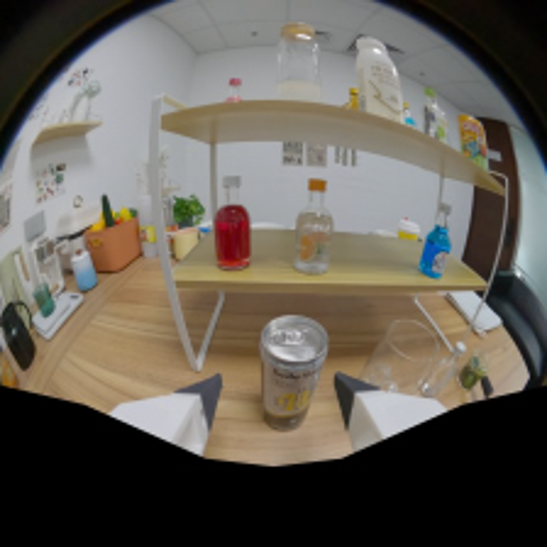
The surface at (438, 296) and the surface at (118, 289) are 89.7 cm apart.
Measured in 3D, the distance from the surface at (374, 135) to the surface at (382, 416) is 24.6 cm.
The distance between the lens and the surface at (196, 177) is 181.6 cm.
